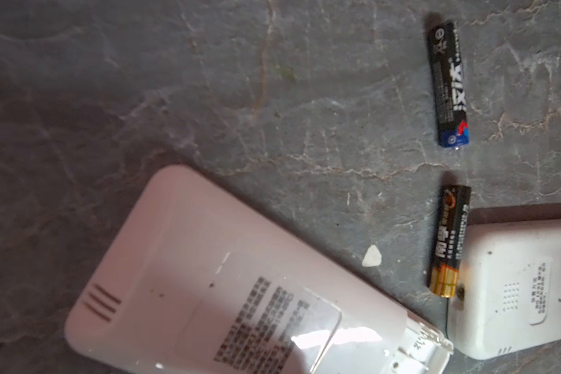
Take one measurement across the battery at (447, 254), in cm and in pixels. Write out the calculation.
Actual span ~ 4.3 cm
Opposite edges: (442, 296), (456, 185)
Span in the image = sqrt((456 - 442)**2 + (296 - 185)**2) = 112 px
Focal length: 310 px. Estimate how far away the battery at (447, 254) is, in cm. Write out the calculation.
Distance = focal length * actual span / span in the image = 310 * 4.3 / 112 = 11.9 cm
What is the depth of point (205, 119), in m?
0.096
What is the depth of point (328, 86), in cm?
10.9
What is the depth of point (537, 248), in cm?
13.4
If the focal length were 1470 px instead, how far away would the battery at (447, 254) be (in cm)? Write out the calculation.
Distance = focal length * actual span / span in the image = 1470 * 4.3 / 112 = 56.4 cm
